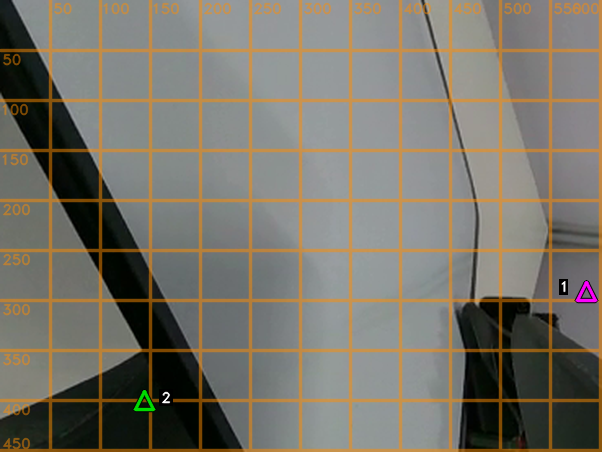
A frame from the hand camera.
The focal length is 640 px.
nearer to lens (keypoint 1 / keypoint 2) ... keypoint 2
